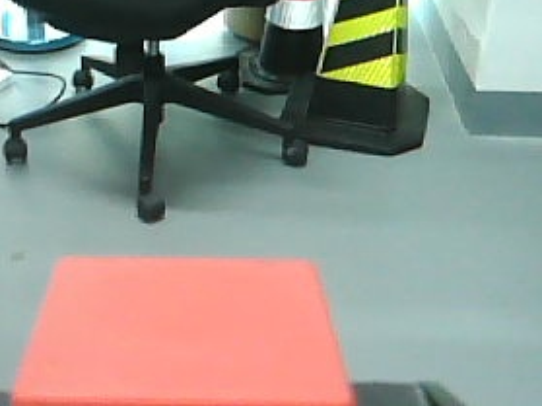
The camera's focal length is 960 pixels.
[INFO] the surface at (183,131) depth (from camera): 2.3 m.
[INFO] far object the surface at (255,131) vs the surface at (294,331): The surface at (255,131).
[INFO] lens-to-surface at (201,127) distance: 2.3 m.
[INFO] the surface at (302,18) depth from viewpoint: 2.4 m.
[INFO] the surface at (148,113) distance from viewpoint: 2.0 m.
[INFO] sensor-to-surface at (405,220) distance: 2.0 m.
[INFO] the surface at (294,331) ↔ the surface at (148,113) distance: 2.0 m.
[INFO] est. distance the surface at (405,220) to the surface at (302,18): 0.7 m.
